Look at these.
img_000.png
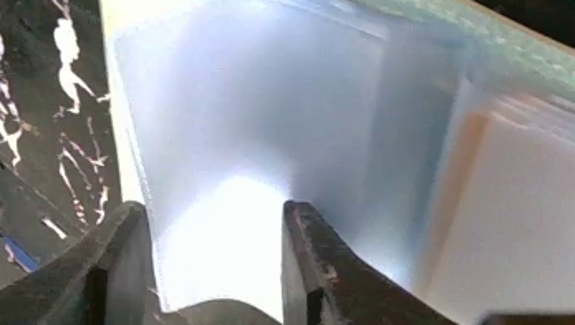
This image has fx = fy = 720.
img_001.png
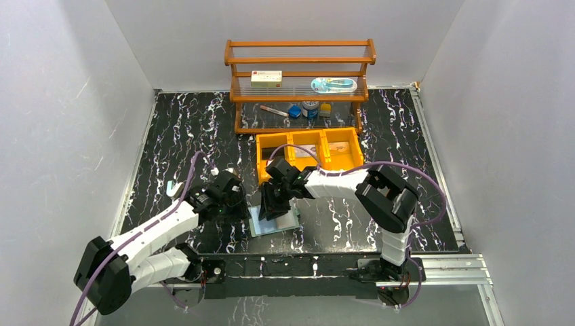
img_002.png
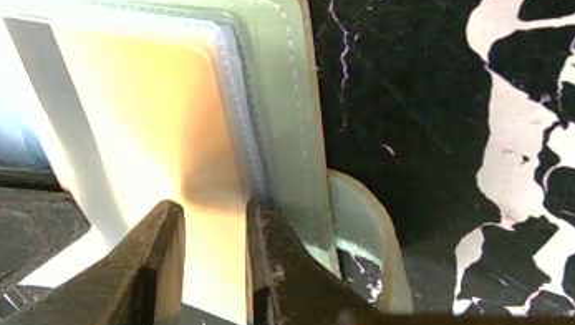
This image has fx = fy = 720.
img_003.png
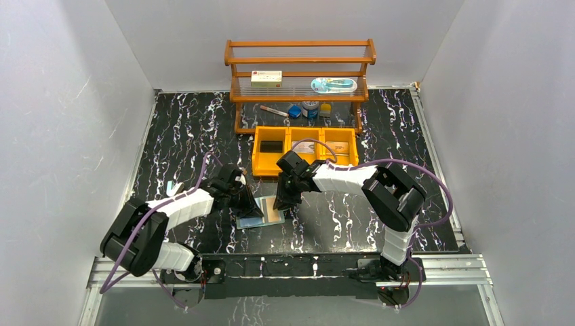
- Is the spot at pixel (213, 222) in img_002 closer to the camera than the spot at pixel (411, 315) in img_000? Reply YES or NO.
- NO
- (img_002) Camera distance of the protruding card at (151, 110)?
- About 0.142 m
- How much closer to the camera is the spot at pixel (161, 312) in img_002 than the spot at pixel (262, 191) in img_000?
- 0.037 m
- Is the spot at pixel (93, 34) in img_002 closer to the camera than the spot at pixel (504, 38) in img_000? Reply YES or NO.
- NO
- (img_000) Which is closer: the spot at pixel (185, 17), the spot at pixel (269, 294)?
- The spot at pixel (185, 17)
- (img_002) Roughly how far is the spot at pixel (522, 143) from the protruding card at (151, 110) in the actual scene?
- About 0.070 m
